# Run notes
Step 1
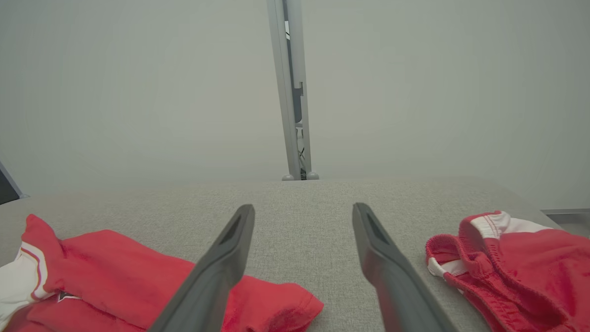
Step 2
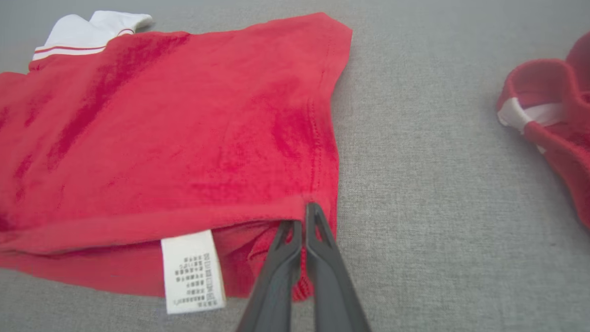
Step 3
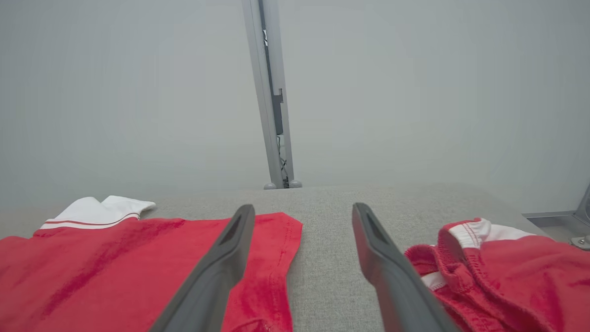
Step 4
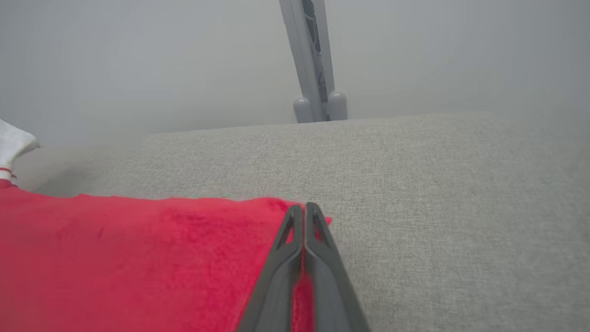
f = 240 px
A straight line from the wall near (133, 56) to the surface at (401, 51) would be 0.549 m long.
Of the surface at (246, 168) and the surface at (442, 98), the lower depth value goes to the surface at (246, 168).
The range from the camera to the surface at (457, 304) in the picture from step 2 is 0.115 m.
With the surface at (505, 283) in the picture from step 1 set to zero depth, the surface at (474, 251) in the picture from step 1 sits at 0.030 m.
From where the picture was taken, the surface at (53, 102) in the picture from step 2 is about 0.241 m away.
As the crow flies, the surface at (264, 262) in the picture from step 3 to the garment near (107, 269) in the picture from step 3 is 0.180 m.
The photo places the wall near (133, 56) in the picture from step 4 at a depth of 0.548 m.
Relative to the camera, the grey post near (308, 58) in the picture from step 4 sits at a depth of 0.490 m.
